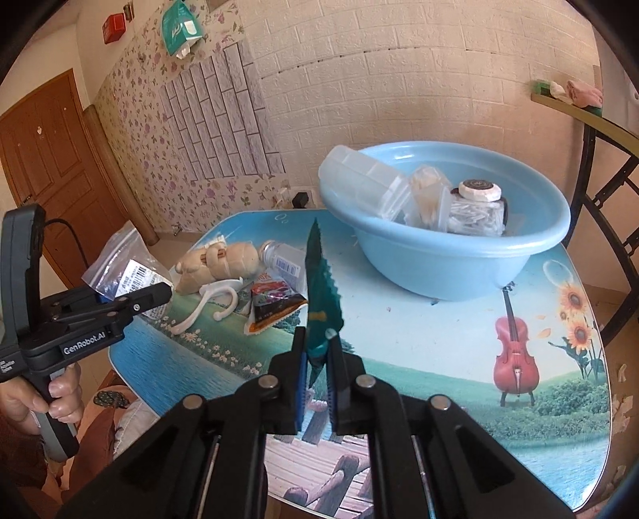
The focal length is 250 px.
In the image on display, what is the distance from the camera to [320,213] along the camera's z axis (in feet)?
1.247

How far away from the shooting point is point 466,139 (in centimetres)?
54.8

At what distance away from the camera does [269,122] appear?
785 mm

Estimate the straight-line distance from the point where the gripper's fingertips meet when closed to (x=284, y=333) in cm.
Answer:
9.5

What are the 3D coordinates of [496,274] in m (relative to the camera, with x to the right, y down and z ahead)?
(0.140, 0.004, 0.155)

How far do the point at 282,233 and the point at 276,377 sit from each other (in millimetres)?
296

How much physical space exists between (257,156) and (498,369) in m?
1.029

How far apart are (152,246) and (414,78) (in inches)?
86.20

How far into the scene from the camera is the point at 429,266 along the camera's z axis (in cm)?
16.4

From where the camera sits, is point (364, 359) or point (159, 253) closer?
point (364, 359)

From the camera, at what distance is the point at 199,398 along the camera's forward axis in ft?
0.208

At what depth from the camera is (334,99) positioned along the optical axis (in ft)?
2.102

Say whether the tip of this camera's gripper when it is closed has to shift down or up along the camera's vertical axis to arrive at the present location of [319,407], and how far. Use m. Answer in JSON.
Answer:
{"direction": "down", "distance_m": 0.064}

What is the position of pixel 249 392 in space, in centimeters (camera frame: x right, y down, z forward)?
(-2.2, 3.9, 7.0)

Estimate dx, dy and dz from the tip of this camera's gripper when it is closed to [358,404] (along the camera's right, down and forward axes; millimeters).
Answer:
(12, 8, -59)

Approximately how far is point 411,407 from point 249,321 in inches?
7.53

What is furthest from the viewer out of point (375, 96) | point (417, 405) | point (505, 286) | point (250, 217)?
point (375, 96)

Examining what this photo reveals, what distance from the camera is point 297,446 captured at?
136 millimetres

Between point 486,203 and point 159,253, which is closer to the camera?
point 486,203

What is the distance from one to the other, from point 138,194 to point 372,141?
189.0 centimetres

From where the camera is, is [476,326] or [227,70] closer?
[476,326]

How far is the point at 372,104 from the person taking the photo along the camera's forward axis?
609 mm

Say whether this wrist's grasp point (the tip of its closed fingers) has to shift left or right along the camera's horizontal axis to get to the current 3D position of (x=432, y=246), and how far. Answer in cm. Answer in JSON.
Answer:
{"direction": "right", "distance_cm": 6.3}

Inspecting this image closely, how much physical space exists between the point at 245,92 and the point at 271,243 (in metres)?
0.804

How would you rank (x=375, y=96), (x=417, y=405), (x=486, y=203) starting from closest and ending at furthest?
(x=417, y=405), (x=486, y=203), (x=375, y=96)

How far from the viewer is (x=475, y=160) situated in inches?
10.08

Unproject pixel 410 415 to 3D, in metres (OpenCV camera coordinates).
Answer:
(0.029, 0.046, 0.063)
